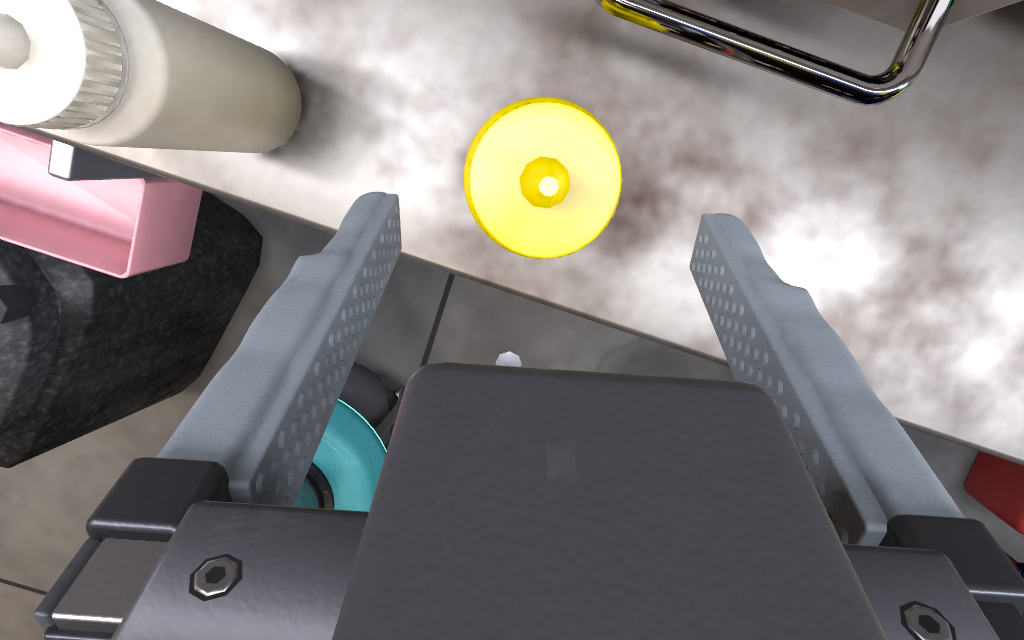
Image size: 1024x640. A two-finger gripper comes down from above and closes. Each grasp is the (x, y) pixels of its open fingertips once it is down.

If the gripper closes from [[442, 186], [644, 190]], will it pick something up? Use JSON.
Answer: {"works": true}

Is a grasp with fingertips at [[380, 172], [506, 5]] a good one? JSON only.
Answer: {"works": false, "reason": "misses"}

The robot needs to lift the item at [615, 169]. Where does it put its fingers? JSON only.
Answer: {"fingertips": [[481, 255], [609, 98]]}

